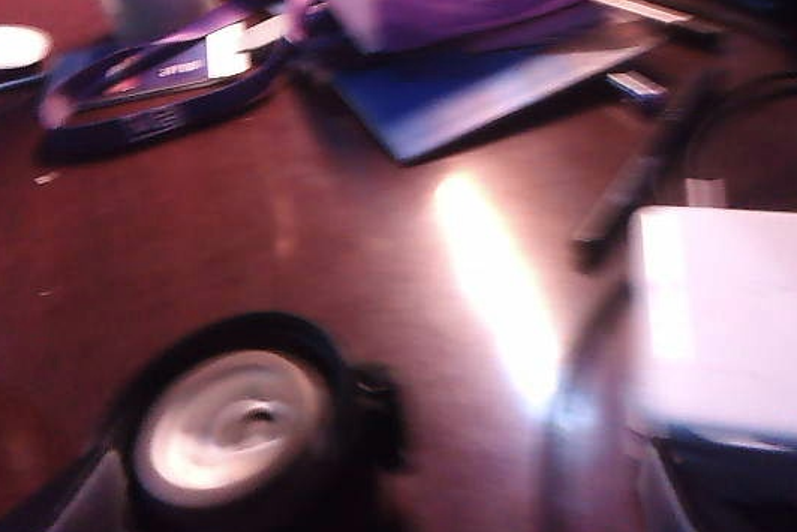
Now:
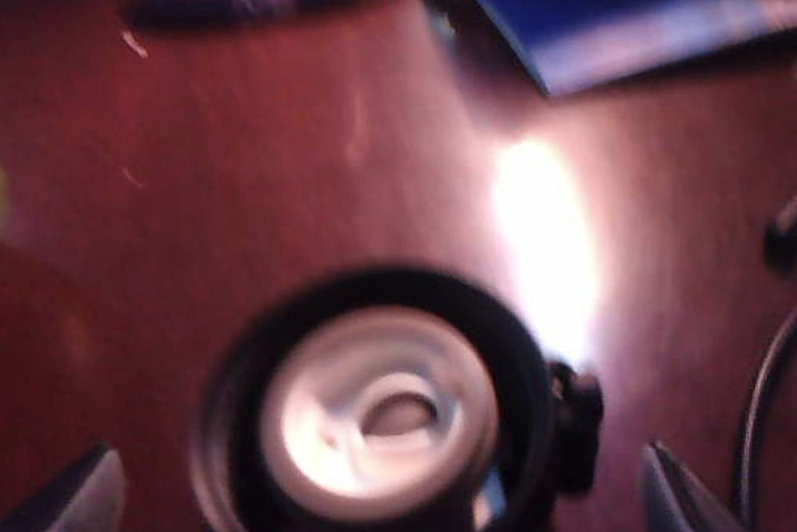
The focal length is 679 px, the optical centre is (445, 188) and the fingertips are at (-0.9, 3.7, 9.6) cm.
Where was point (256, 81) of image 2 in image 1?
[153, 190]
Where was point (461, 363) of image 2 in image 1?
[291, 382]
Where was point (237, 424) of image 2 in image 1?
[120, 462]
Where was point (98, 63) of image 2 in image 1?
[14, 197]
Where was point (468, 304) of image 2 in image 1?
[298, 336]
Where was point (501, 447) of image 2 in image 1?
[324, 437]
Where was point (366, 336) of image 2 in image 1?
[219, 376]
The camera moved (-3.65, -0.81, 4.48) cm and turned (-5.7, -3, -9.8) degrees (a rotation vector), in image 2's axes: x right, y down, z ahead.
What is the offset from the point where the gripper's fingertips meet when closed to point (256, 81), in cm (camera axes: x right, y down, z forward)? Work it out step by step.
Same point in image 1: (153, 190)
Lens distortion: small
With the camera's turn undone = (153, 190) rotated by (5.7, 3, 9.8) degrees = (201, 77)
Shift in x = 201 - 256 = -55 px
Pixels from centre = 201 - 445 = -244 px
Depth = (focal length × move right - pixels from centre × move ahead) / shift = (679 × (-3.65) - (-244) × 4.48) / (-55) = (-2478.35 - (-1093.12)) / (-55) = -1385.23 / (-55) = 25.2 cm
Right of the camera = (x - centre x) × depth / focal length = (256 - 445) × 25.2 / 679 = -7.0 cm
Down from the camera = (y - centre y) × depth / focal length = (81 - 188) × 25.2 / 679 = -4.0 cm
Offset = (right, down, depth) - fingertips = (-7.0, -4.0, 25.2) - (-0.9, 3.7, 9.6) = (-6.1, -7.7, 15.6) cm
Between the fingers? no
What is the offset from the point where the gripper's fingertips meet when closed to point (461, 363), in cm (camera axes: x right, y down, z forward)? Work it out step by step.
Same point in image 1: (291, 382)
Lens distortion: small
With the camera's turn undone = (291, 382) rotated by (5.7, 3, 9.8) degrees = (307, 284)
Shift in x = 307 - 461 = -154 px
Pixels from centre = 307 - 445 = -138 px
Depth = (focal length × move right - pixels from centre × move ahead) / shift = (679 × (-3.65) - (-138) × 4.48) / (-154) = (-2478.35 - (-618.24)) / (-154) = -1860.11 / (-154) = 12.1 cm
Right of the camera = (x - centre x) × depth / focal length = (461 - 445) × 12.1 / 679 = 0.3 cm
Down from the camera = (y - centre y) × depth / focal length = (363 - 188) × 12.1 / 679 = 3.1 cm
Offset = (right, down, depth) - fingertips = (0.3, 3.1, 12.1) - (-0.9, 3.7, 9.6) = (1.2, -0.6, 2.5) cm
Between the fingers? no
